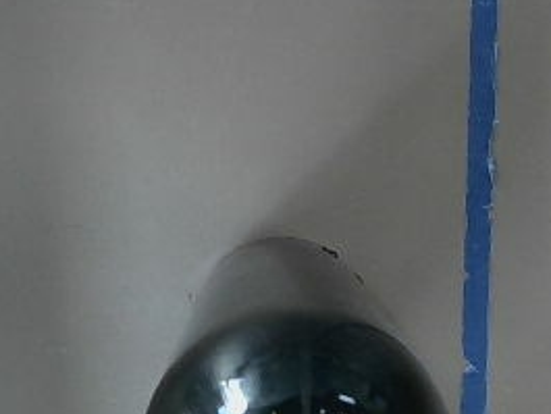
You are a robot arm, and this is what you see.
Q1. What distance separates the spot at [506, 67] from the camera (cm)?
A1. Depth: 35.4 cm.

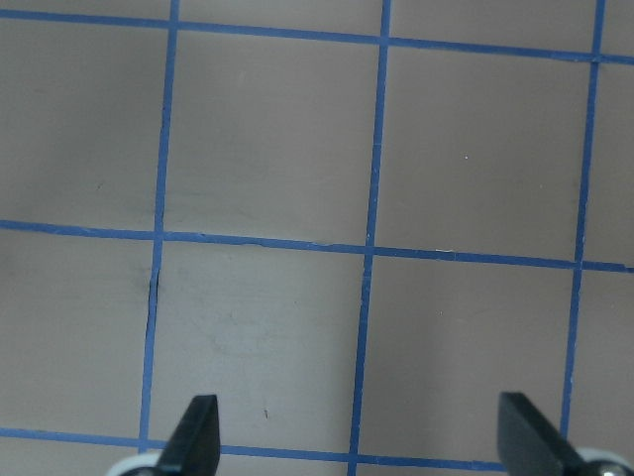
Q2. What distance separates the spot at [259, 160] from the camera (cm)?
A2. Depth: 52.6 cm.

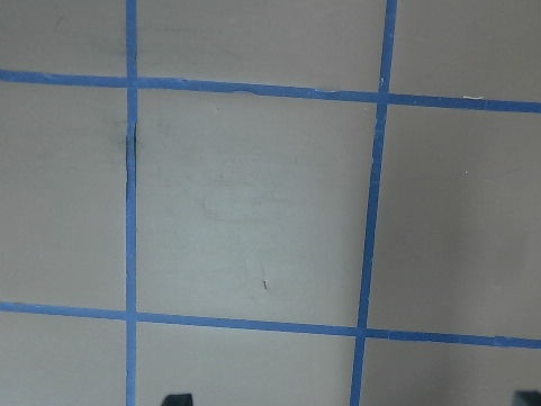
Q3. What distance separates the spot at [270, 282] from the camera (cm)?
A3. Depth: 53.7 cm.

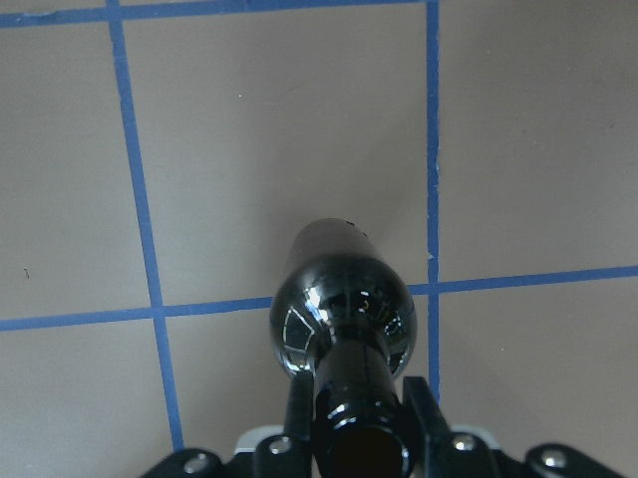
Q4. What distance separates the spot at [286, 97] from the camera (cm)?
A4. Depth: 36.7 cm.

